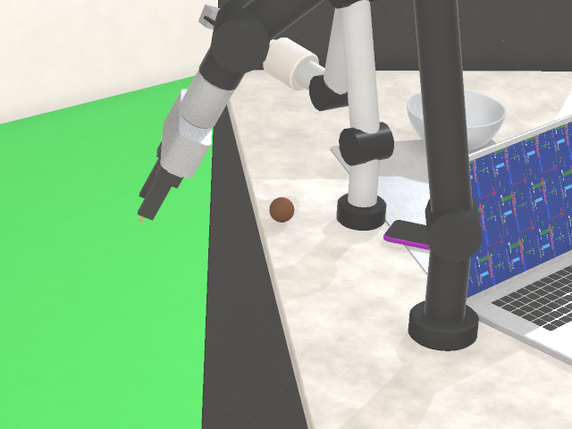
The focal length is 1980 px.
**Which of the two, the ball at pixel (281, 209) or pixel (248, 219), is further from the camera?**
Pixel (248, 219)

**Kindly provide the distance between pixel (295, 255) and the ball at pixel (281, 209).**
0.11 m

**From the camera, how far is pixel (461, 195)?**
2.70 m

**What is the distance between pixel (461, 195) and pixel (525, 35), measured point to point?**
1.13 m

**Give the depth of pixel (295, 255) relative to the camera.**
3.03 m

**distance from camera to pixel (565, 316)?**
2.87 m

